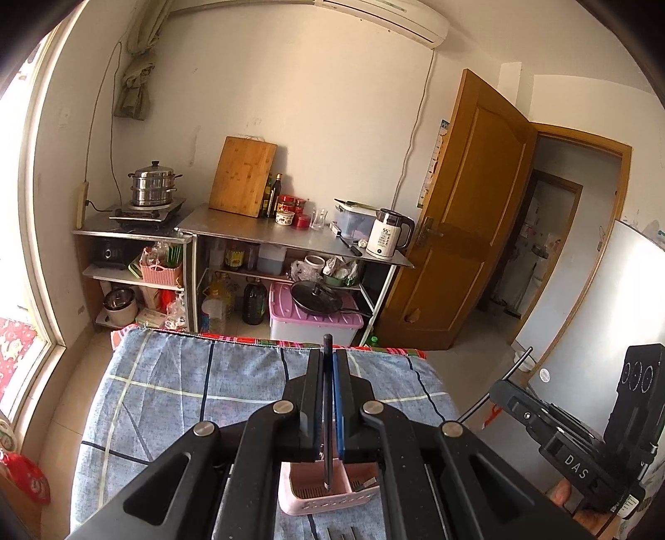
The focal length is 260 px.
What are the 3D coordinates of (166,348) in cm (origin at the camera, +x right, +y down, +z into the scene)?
(-34.8, 12.3, 45.8)

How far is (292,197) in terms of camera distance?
1.439 meters

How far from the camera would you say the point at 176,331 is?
1.669ft

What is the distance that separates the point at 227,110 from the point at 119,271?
3.548ft

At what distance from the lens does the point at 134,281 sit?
1029mm

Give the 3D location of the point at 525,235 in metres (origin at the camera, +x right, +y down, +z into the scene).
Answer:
(2.693, -0.760, 2.690)

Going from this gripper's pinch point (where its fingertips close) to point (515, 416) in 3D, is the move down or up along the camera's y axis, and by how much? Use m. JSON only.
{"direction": "down", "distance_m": 0.056}

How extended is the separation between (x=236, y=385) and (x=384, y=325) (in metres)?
1.333

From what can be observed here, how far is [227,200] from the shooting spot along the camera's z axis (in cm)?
132.4

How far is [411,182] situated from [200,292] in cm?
149.6

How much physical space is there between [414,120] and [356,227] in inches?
33.57

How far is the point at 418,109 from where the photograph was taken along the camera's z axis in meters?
1.285

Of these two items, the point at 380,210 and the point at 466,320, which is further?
the point at 466,320

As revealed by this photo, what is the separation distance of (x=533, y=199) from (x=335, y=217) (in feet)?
9.478

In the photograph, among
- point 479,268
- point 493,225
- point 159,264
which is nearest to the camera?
point 159,264

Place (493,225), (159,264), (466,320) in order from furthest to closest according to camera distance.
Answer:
(466,320) > (493,225) > (159,264)

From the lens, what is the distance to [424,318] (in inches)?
67.89

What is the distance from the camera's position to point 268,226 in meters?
1.315

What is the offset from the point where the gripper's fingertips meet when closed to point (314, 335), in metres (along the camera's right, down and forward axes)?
(-0.085, 0.210, 1.267)

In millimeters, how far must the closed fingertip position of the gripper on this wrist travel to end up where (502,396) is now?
140

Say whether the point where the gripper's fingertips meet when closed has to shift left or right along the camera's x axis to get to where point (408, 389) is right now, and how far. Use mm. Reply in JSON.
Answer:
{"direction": "right", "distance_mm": 189}

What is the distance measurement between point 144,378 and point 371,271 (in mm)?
1435

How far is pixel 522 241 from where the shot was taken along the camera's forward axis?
2.717 m

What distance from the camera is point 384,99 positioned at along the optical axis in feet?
4.039

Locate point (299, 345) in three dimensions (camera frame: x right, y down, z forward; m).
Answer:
(-0.073, 0.132, 0.603)

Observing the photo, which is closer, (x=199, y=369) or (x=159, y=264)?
(x=199, y=369)

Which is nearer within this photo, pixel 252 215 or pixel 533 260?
pixel 252 215
